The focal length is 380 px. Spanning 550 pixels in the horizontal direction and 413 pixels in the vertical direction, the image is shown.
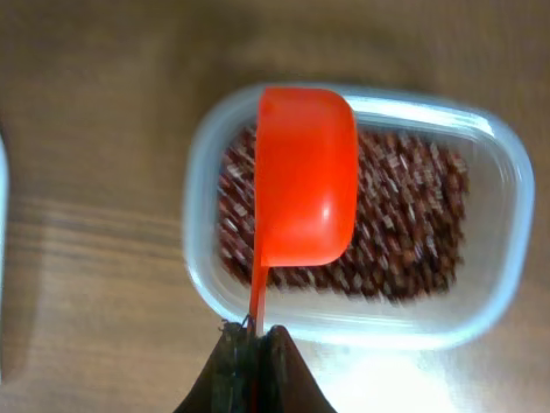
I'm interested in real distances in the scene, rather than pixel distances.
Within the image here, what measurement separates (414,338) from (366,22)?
0.188m

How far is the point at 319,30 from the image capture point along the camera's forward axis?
0.780ft

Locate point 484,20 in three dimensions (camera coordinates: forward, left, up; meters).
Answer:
(0.241, -0.132, 0.118)

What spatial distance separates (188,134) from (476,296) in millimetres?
189

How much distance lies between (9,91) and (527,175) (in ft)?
0.979

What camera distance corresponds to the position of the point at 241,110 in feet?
0.557

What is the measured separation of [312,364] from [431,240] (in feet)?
0.398

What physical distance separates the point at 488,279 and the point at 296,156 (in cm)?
14.9

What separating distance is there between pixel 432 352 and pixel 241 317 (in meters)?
0.161

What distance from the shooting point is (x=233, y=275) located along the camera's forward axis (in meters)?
0.199

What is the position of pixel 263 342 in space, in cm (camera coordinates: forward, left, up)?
(8.3, 0.2, -3.0)

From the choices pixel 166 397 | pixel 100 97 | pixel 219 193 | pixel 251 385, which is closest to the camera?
pixel 251 385

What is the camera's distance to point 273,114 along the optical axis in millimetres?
96

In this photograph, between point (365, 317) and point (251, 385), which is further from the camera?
point (365, 317)

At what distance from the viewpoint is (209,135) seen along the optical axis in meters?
0.169

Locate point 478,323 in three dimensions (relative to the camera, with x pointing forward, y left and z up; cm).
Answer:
(18.7, -9.9, -5.7)

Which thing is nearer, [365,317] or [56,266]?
[365,317]

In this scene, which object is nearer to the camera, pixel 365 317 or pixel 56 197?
pixel 365 317

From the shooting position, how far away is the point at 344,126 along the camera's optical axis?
0.320 feet

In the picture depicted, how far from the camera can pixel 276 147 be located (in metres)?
0.093

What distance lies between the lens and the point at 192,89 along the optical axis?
0.785ft

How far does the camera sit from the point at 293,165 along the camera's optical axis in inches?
3.63

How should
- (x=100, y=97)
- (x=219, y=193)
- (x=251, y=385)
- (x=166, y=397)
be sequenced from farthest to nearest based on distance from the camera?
(x=166, y=397)
(x=100, y=97)
(x=219, y=193)
(x=251, y=385)
